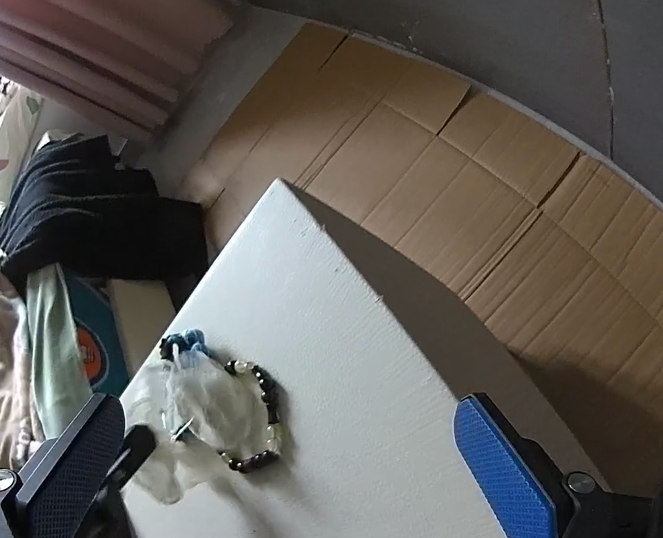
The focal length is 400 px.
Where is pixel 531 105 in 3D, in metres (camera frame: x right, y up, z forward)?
(0.356, 0.286, 0.596)

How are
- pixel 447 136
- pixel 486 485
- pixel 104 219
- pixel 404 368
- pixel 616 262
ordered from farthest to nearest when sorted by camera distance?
1. pixel 104 219
2. pixel 447 136
3. pixel 616 262
4. pixel 404 368
5. pixel 486 485

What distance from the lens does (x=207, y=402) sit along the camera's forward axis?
0.20 m

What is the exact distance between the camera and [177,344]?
0.24 meters

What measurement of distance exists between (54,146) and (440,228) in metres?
1.11

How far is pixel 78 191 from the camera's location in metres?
0.88

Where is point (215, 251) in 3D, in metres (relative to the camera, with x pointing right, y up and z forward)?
(-0.307, 0.048, 1.030)

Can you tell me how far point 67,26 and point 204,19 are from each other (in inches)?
19.95

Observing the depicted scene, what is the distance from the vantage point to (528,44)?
1.440ft

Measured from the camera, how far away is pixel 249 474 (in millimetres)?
205

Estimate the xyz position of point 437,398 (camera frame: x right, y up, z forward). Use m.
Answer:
(0.044, -0.053, 0.154)

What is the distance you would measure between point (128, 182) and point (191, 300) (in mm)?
912

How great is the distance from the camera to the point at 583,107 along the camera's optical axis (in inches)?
18.06

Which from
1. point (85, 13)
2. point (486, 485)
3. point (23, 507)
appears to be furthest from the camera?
point (85, 13)

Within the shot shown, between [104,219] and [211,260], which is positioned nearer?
[104,219]

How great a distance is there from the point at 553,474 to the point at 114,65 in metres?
1.54

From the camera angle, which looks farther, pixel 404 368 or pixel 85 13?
pixel 85 13

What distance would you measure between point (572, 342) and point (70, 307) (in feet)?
2.71

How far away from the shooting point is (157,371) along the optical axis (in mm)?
233

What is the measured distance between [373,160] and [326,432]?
0.69 meters

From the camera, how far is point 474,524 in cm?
12.8

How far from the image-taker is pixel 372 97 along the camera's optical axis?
0.84m

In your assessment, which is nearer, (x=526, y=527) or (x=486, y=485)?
(x=526, y=527)
